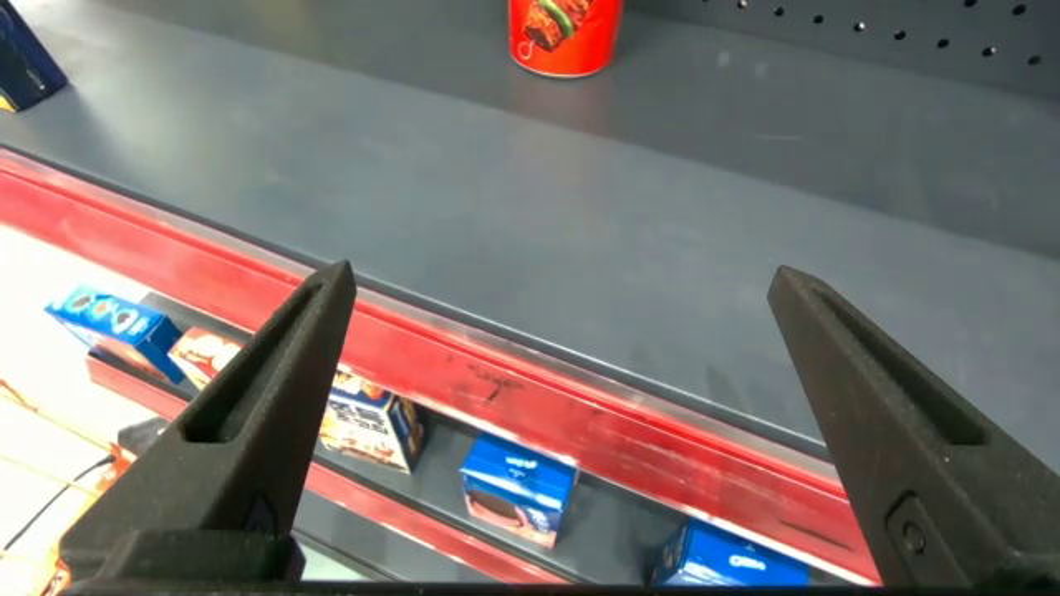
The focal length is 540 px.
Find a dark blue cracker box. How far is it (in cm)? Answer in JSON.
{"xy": [123, 328], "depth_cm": 61.8}
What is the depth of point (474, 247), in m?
0.287
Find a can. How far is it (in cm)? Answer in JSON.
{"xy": [560, 30], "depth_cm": 34.4}
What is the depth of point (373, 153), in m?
0.317
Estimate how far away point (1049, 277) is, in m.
0.298
